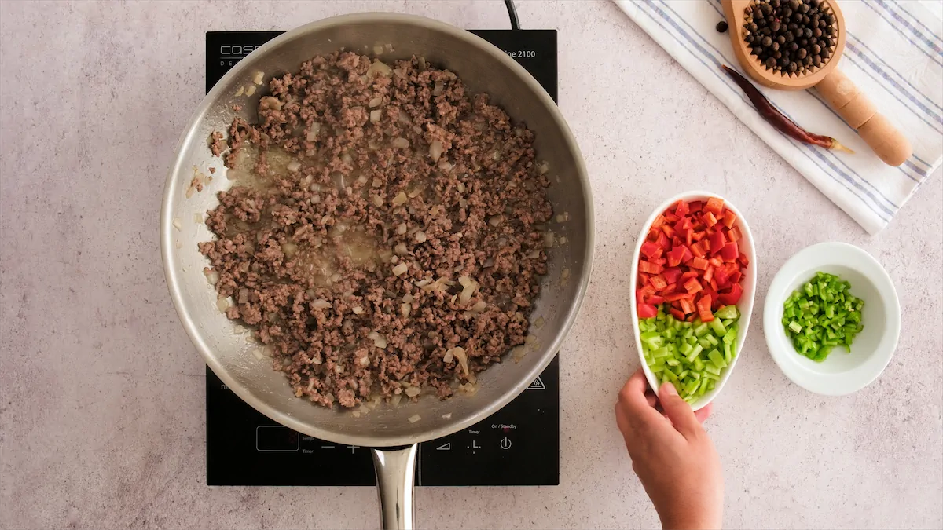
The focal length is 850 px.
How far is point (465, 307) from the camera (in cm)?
51.5
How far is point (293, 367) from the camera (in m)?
0.511
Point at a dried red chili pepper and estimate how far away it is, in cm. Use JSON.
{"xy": [779, 117], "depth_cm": 57.1}
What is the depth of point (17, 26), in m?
0.583
